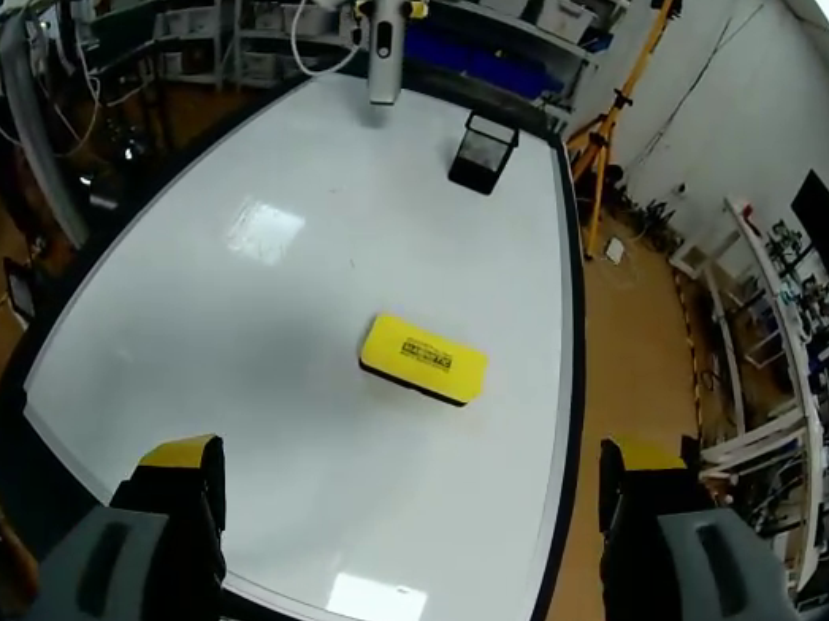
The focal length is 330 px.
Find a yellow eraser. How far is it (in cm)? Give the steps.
Pixel: (401, 354)
Endpoints: (366, 338), (481, 384)
Size in pixels = √((481 - 366)² + (384 - 338)²) = 124 px
Real size ≈ 11.0 cm
Distance = focal length · real size / size in pixels = 330 · 11.0 / 124 = 29.3 cm
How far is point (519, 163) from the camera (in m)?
0.577
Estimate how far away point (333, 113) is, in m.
0.545
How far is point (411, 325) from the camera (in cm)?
30.9
